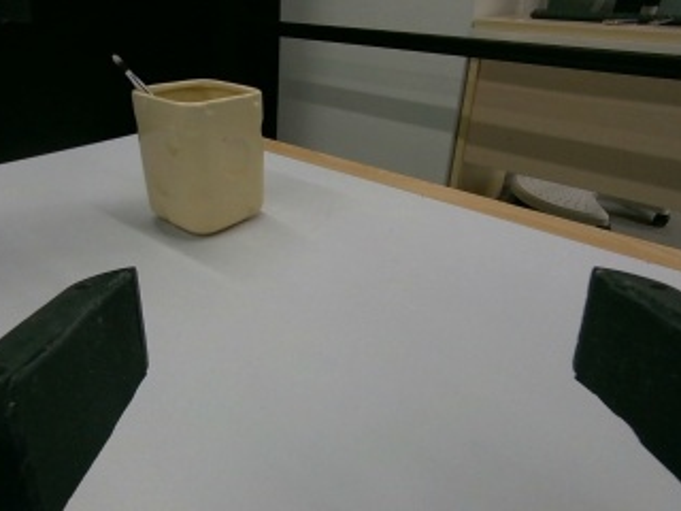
**Estimate the camera's range to the cup. Give it in mm.**
Roughly 345 millimeters

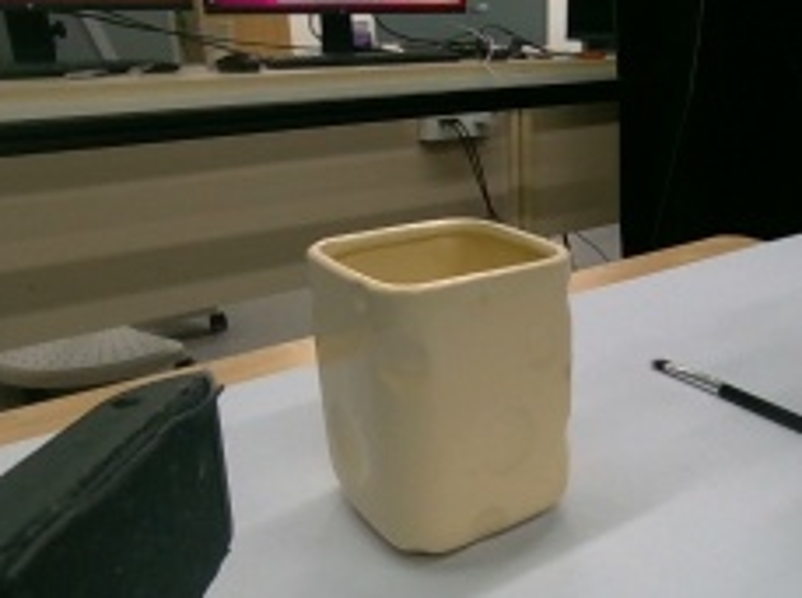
**Estimate the camera's range to the cream cup. Give it in mm.**
Roughly 252 millimeters

